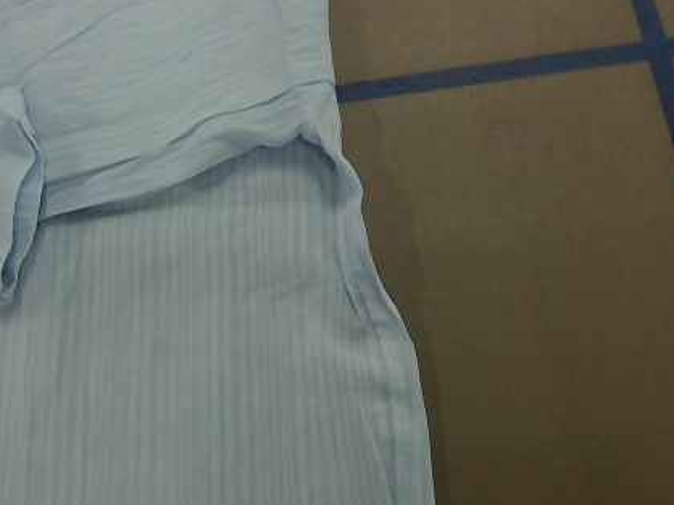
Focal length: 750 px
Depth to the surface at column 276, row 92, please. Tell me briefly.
Depth: 32.8cm.
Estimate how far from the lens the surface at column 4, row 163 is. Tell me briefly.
Roughly 33.0cm from the viewpoint.
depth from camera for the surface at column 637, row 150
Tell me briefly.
Somewhere near 32.0cm.
